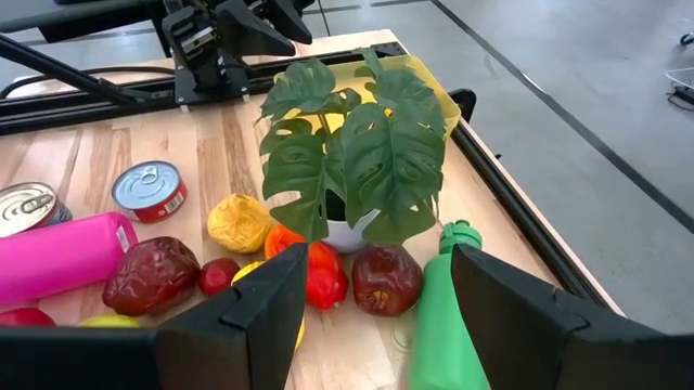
**Shifting my gaze from the green bottle at <445, 364> to the red pepper at <326, 281> in this shot, do my eyes move right or left?
[A] left
[B] right**
[A] left

**Suppose each object is pasted where the other one was. Is the red pepper at <326, 281> now to the left or right of the green bottle at <445, 364>?
[A] left
[B] right**
[B] right

